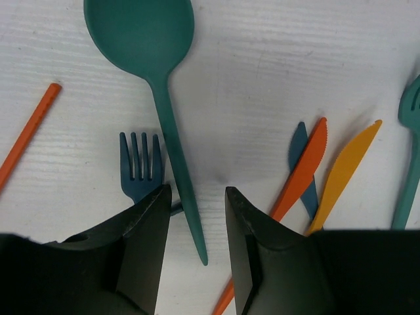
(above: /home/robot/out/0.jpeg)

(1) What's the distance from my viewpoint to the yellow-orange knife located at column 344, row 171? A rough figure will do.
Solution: 15 centimetres.
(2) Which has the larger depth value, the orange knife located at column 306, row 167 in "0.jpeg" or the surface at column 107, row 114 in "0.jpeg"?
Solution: The orange knife located at column 306, row 167 in "0.jpeg".
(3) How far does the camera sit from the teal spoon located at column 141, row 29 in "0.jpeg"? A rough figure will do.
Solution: 11 centimetres.
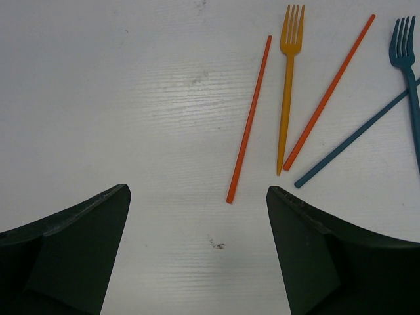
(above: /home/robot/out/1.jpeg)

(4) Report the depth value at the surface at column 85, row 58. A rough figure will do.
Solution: 30 centimetres.
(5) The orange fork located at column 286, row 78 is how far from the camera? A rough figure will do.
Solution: 27 centimetres.
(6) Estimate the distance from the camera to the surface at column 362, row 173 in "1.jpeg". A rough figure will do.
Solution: 27 centimetres.
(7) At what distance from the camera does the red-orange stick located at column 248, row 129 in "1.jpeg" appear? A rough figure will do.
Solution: 28 centimetres.
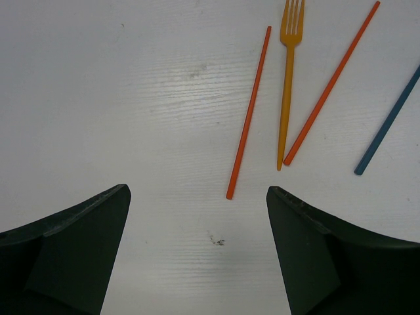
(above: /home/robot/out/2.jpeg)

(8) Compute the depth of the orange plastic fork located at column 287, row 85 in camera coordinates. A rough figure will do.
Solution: 27 centimetres.
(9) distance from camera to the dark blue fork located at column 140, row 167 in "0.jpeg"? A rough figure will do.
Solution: 14 centimetres.
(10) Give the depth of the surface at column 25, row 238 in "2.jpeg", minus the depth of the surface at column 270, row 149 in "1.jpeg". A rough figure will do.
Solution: -21 centimetres.
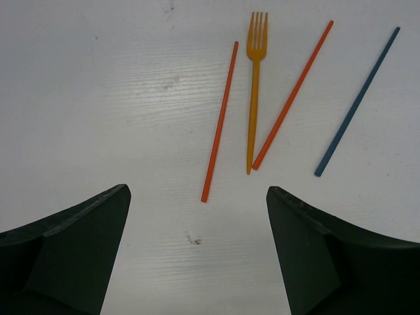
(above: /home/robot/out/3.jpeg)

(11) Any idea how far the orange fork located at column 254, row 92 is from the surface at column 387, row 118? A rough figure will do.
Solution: 15 centimetres.
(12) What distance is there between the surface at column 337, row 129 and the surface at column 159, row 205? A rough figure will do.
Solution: 22 centimetres.
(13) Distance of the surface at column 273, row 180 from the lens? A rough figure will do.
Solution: 30 centimetres.
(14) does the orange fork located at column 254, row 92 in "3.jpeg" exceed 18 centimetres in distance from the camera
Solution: Yes.
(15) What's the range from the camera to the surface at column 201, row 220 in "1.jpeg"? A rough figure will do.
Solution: 29 centimetres.
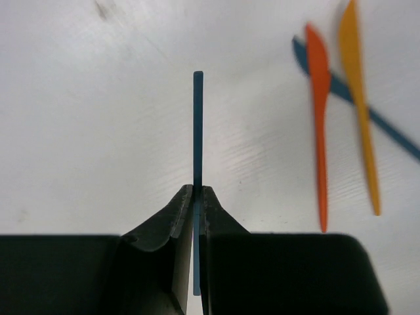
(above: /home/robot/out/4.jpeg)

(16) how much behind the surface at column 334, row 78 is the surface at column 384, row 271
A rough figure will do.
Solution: 8 centimetres.
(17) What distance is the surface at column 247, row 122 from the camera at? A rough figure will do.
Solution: 23 centimetres.
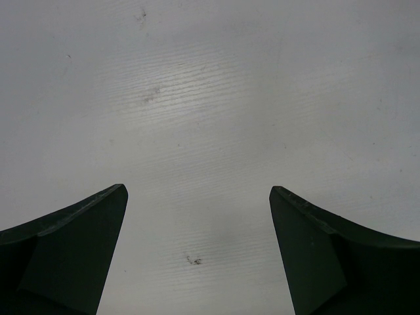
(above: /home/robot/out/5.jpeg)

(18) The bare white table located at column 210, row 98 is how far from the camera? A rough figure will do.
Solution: 27 centimetres.
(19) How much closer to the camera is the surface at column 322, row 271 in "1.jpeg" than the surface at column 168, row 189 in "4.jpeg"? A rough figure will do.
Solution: 18 centimetres.
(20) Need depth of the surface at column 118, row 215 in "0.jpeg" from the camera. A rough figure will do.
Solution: 10 centimetres.
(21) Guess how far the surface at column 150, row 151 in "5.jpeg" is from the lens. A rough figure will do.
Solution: 28 centimetres.
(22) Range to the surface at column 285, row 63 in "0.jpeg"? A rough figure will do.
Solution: 13 centimetres.
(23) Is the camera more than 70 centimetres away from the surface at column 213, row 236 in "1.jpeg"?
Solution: No.
